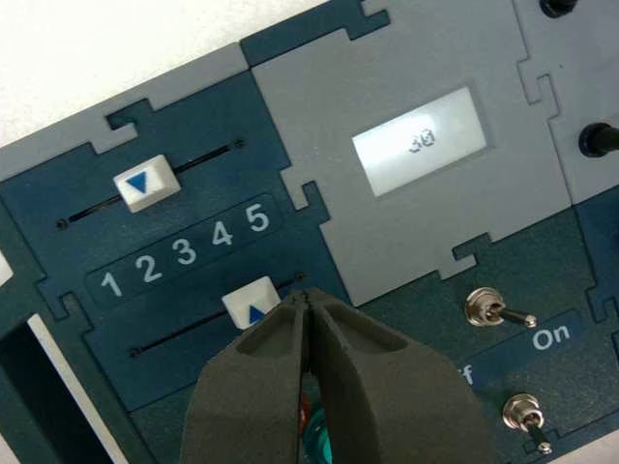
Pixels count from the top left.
[request] Is the lit display at (420, 142) more in the foreground than the point at (147, 184)?
[reply] no
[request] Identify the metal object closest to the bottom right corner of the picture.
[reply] It is a metal toggle switch.
[request] Estimate the true distance between the lit display at (420, 142) and the point at (7, 383). (in cm)
[reply] 18.4 centimeters
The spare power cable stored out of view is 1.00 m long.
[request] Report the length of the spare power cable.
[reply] The spare power cable is 1.00 m long.
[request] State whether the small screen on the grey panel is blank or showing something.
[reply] The small screen is showing the number 30.
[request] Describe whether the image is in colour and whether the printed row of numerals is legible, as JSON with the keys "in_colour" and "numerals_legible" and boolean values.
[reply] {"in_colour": true, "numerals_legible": true}
[request] What is the distance between the camera and the point at (7, 383) in cm?
[reply] 15.1 centimeters
